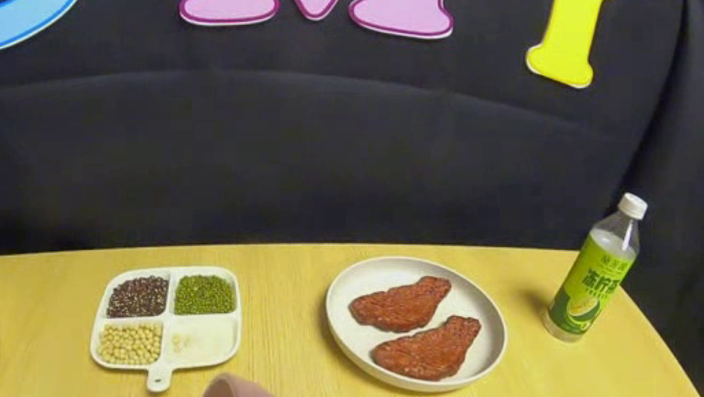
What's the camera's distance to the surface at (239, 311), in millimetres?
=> approx. 432 millimetres
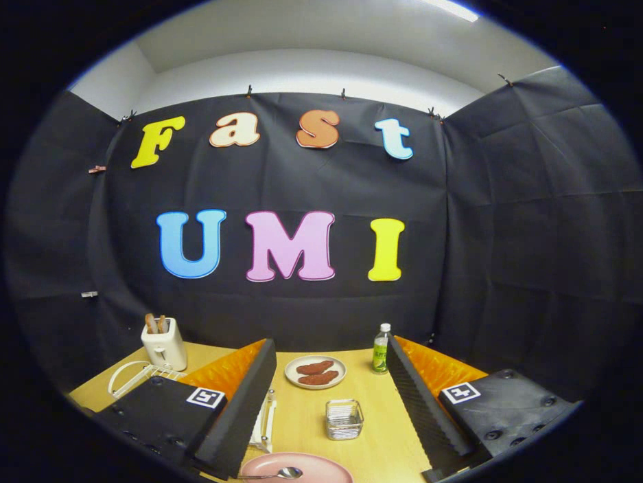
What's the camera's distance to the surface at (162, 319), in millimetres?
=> approx. 598 millimetres
